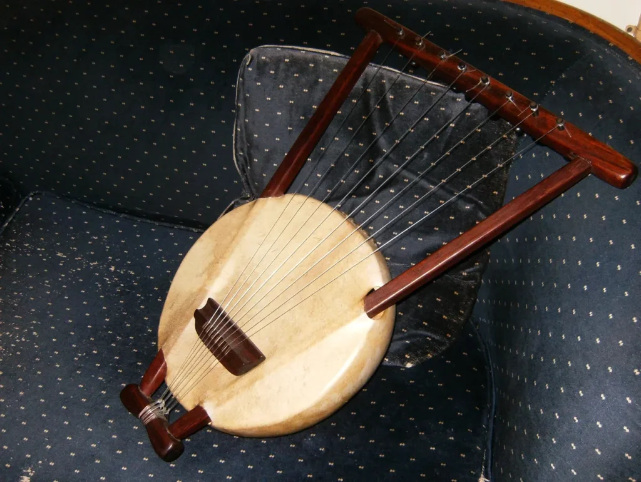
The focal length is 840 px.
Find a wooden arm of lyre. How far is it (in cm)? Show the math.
Location: (476, 237)
Edge pixels: (367, 310), (588, 162)
Apparent size = √((588 − 367)² + (310 − 162)²) = 266 px
Real size ≈ 32.6 cm
Depth = focal length × real size / apparent size = 840 × 32.6 / 266 = 102.9 cm
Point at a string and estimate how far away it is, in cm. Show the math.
Location: (395, 237)
Edge pixels: (188, 391), (554, 127)
Apparent size = √((554 − 188)² + (391 − 127)²) = 451 px
Real size ≈ 60.0 cm
Depth = focal length × real size / apparent size = 840 × 60.0 / 451 = 111.8 cm
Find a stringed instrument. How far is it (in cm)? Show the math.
Location: (324, 270)
Edge pixels: (148, 427), (521, 97)
Apparent size = √((521 − 148)² + (427 − 97)²) = 498 px
Real size ≈ 67.3 cm
Depth = focal length × real size / apparent size = 840 × 67.3 / 498 = 113.5 cm
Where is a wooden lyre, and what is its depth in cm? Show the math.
Location: (424, 270)
Edge pixels: (139, 416), (524, 97)
Apparent size = √((524 − 139)² + (416 − 97)²) = 500 px
Real size ≈ 65.7 cm
Depth = focal length × real size / apparent size = 840 × 65.7 / 500 = 110.4 cm
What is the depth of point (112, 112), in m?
1.46
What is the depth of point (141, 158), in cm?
150.4
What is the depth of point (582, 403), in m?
1.05
